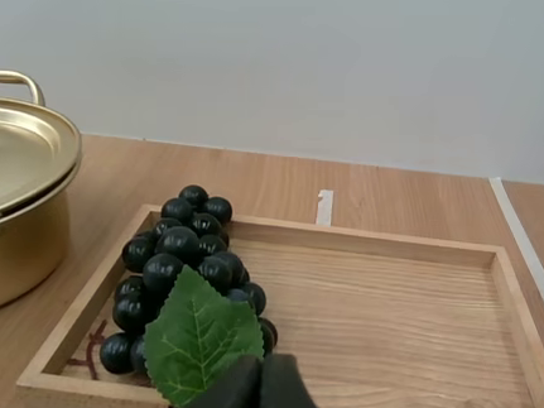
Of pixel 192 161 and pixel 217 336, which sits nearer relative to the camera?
pixel 217 336

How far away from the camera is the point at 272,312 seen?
29.4 cm

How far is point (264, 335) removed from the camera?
0.791 feet

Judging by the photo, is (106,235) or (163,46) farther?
(163,46)

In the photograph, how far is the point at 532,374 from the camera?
246 mm

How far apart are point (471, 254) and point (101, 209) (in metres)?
0.283

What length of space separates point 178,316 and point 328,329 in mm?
101

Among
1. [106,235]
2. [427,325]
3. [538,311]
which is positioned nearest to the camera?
[427,325]

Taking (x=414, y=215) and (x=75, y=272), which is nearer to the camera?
(x=75, y=272)

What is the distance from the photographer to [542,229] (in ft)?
1.302

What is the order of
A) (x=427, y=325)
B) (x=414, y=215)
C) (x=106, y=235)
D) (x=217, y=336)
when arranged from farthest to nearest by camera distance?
(x=414, y=215) → (x=106, y=235) → (x=427, y=325) → (x=217, y=336)

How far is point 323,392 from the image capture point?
245 millimetres

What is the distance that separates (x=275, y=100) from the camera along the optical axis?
1.532 ft

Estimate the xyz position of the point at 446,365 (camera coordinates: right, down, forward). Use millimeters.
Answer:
(97, 91, 260)

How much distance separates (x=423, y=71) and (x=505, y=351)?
259 mm

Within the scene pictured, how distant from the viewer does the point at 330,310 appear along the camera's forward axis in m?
0.297

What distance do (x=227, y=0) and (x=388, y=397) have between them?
34.1cm

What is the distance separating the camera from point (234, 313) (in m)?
0.227

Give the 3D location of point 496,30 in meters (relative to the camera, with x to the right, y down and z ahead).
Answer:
(0.188, -0.145, 0.403)

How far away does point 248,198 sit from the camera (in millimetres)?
421

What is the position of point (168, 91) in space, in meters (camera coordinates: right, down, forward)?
(-0.096, -0.104, 0.479)

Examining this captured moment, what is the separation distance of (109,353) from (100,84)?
1.048 feet

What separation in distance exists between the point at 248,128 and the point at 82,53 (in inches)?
6.36
